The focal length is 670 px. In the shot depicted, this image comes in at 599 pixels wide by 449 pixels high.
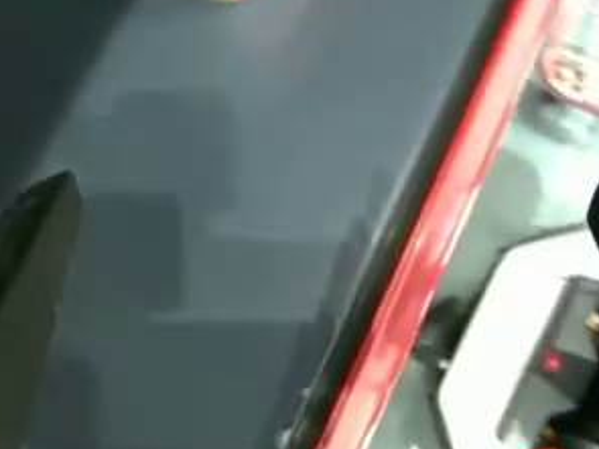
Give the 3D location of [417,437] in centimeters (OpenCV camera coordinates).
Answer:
(19.1, 34.7, 109.1)

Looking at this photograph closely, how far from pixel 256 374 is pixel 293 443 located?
29 mm

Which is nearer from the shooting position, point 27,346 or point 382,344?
point 27,346

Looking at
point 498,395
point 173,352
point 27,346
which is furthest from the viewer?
point 498,395

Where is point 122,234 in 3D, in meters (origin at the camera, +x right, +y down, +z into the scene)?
(-0.068, 0.004, 0.259)

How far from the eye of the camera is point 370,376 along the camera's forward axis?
25.8cm

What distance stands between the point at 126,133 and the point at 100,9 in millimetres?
55

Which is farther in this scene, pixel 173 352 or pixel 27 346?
pixel 173 352

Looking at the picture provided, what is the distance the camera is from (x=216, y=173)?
25.8 cm

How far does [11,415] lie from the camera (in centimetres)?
9.4

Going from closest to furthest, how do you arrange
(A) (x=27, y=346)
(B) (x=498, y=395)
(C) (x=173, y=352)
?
(A) (x=27, y=346), (C) (x=173, y=352), (B) (x=498, y=395)

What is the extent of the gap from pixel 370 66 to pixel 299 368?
0.12 meters

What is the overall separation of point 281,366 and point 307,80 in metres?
0.11

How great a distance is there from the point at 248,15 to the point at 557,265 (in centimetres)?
85.9

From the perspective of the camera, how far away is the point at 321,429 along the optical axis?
0.25m

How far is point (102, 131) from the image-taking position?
0.865 feet

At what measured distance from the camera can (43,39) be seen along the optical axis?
273 mm

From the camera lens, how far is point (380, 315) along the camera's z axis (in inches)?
10.19

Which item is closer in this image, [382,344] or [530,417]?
[382,344]

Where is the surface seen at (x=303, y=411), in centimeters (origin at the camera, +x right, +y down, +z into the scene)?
(0.2, 7.0, 25.0)

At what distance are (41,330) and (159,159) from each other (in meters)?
0.16

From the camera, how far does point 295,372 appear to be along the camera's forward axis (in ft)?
0.82

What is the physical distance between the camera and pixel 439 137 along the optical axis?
26.3cm
